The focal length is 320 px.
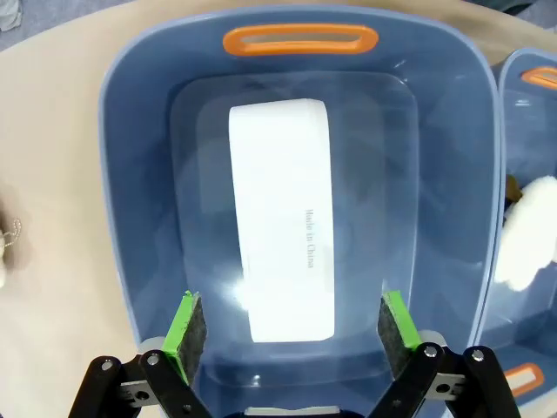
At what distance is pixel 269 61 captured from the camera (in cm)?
18.3

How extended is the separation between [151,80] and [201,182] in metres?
0.086

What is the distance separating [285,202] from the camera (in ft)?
0.497

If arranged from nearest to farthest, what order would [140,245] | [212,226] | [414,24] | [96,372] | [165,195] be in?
[96,372] → [414,24] → [140,245] → [165,195] → [212,226]

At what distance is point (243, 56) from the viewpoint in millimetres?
167

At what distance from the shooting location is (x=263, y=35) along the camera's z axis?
0.143 meters

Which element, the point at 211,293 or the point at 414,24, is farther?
the point at 211,293

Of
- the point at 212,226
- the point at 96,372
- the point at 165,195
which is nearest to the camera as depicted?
the point at 96,372

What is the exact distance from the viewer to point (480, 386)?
2.67 inches

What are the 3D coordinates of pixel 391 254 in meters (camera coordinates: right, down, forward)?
(0.090, 0.033, 0.239)

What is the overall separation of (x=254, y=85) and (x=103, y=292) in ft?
0.713

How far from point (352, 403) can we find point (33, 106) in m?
0.387

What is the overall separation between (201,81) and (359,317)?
224mm

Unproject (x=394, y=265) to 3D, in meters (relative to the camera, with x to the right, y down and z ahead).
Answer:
(0.094, 0.041, 0.241)

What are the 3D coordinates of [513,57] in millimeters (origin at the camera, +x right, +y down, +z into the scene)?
(134, -89, 127)

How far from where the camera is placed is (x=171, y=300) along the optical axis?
19.9 cm

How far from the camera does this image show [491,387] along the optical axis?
0.066m

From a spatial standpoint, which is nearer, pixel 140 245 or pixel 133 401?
pixel 133 401

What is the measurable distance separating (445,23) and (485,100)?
0.421 feet

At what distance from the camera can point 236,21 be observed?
0.127 metres

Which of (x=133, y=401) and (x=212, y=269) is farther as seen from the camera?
(x=212, y=269)

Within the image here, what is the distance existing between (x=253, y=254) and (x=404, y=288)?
154 millimetres

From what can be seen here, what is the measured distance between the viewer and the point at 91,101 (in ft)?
0.705
